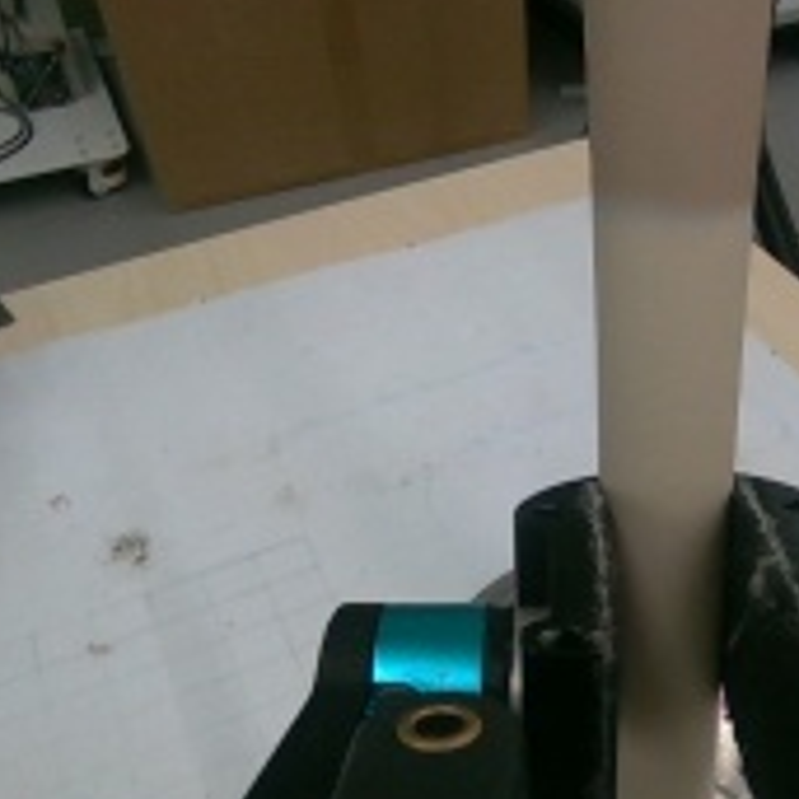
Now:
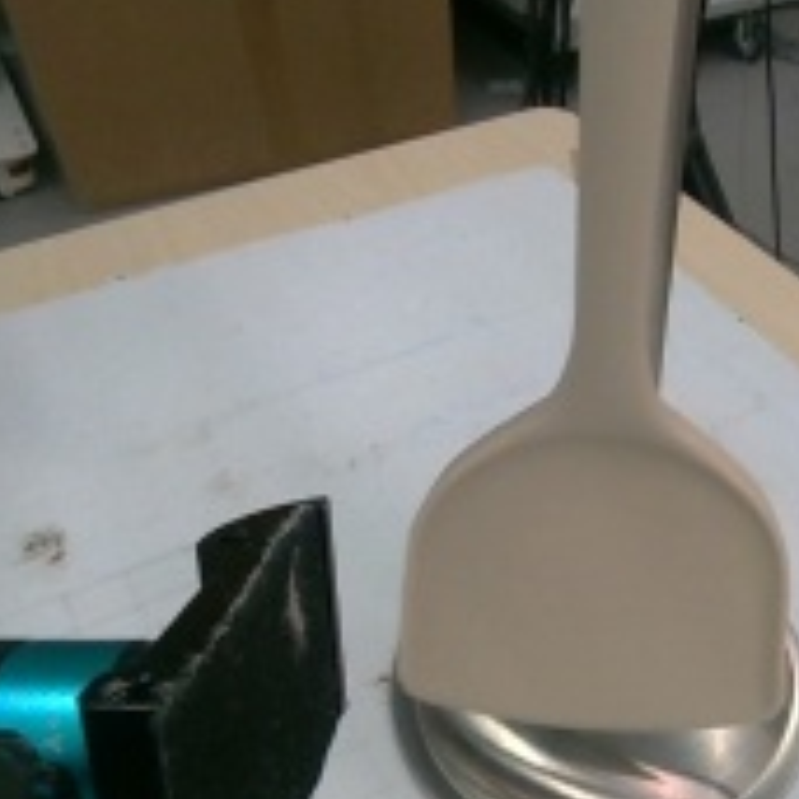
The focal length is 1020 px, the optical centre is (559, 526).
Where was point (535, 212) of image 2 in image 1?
[586, 242]
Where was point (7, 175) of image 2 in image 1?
[99, 174]
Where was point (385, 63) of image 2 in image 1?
[460, 68]
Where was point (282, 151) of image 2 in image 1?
[358, 154]
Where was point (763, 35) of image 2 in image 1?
out of view
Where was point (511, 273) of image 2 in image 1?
[560, 302]
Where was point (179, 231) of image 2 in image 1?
[257, 253]
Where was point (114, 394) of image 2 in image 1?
[195, 410]
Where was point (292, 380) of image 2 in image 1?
[354, 401]
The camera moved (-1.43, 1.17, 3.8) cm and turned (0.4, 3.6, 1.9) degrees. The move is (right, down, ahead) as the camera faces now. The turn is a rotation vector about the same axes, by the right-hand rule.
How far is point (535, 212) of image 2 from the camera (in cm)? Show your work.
Match in image 1: (586, 242)
Lens distortion: small
Corrected for the turn = (586, 242) rotated by (-0.4, -3.6, -1.9) degrees = (513, 250)
Parallax in y = 250 − 212 = 38 px
Pixels from centre = 250 − 526 = -276 px
Depth = (focal length × move down − pixels from centre × move ahead) / parallax = (1020 × 1.17 − (-276) × 3.8) / 38 = (1193.4 − (-1048.8)) / 38 = 2242.2 / 38 = 59.0 cm
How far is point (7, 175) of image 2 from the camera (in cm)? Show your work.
Match in image 1: (99, 174)
Lens distortion: small
Corrected for the turn = (99, 174) rotated by (-0.4, -3.6, -1.9) degrees = (9, 188)
Parallax in y = 188 − 175 = 13 px
Pixels from centre = 188 − 526 = -338 px
Depth = (focal length × move down − pixels from centre × move ahead) / parallax = (1020 × 1.17 − (-338) × 3.8) / 13 = (1193.4 − (-1284.4)) / 13 = 2477.8 / 13 = 190.6 cm
